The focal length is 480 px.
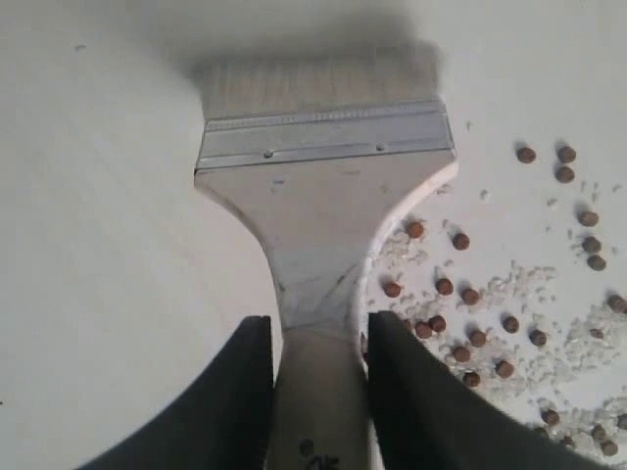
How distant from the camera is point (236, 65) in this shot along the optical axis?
0.217 metres

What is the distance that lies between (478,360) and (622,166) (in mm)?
115

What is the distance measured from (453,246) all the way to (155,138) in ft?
0.482

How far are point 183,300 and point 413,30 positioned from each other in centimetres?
16.3

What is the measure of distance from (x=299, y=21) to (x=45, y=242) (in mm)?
152

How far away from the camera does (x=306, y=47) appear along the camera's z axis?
218 mm

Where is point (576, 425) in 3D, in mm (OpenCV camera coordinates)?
(132, 105, 243)

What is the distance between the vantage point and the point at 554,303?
0.775 feet

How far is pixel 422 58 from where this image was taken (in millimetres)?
221

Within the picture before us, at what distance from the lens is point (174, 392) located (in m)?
0.231

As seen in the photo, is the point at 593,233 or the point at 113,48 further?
the point at 593,233

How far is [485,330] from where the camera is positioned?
236 millimetres

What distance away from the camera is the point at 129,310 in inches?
8.90

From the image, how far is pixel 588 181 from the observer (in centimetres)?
23.1

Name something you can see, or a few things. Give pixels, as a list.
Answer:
- metal band (323,137)

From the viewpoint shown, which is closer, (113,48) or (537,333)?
(113,48)

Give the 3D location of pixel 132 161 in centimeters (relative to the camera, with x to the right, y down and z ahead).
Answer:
(-8.1, -2.5, 21.9)
